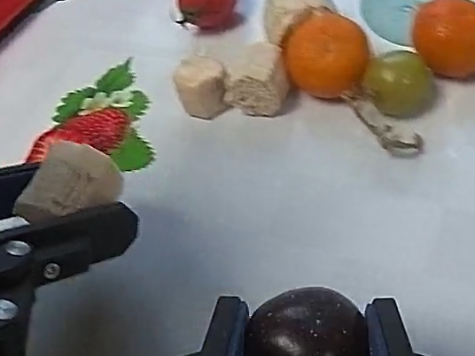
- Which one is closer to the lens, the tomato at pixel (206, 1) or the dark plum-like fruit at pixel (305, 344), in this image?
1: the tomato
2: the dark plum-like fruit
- 2
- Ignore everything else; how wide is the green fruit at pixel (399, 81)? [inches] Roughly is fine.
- 1 in.
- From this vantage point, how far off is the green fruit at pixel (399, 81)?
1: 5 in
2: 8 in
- 2
